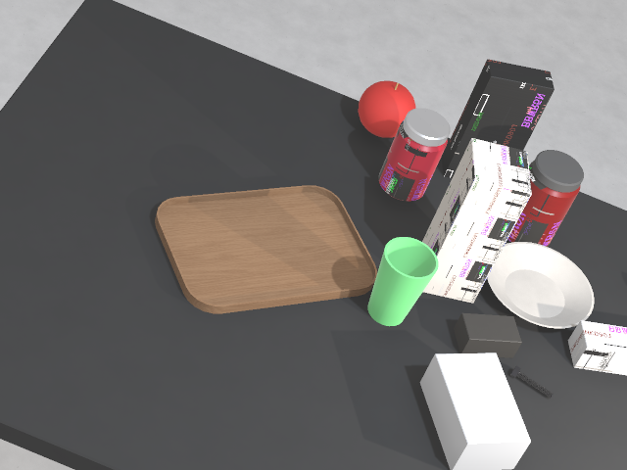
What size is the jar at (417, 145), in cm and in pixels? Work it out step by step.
Actual size ≈ 12.3 cm
Endpoints: (395, 198), (433, 111)
Size in the image = √((433 - 395)² + (198 - 111)²) = 95 px
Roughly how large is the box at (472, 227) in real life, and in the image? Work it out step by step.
Actual size ≈ 20.5 cm
Endpoints: (440, 295), (510, 147)
Size in the image = √((510 - 440)² + (295 - 147)²) = 164 px
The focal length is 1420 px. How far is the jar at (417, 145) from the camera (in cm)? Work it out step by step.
Depth = focal length · actual size / size in the image = 1420 · 12.3 / 95 = 183.9 cm
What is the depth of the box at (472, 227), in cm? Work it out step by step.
Depth = focal length · actual size / size in the image = 1420 · 20.5 / 164 = 177.5 cm
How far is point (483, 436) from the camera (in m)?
1.528
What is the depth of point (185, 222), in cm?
170.1
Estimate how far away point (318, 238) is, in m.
1.745
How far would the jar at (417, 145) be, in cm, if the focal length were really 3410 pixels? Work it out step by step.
Depth = focal length · actual size / size in the image = 3410 · 12.3 / 95 = 441.5 cm
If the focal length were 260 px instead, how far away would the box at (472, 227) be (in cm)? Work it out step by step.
Depth = focal length · actual size / size in the image = 260 · 20.5 / 164 = 32.5 cm
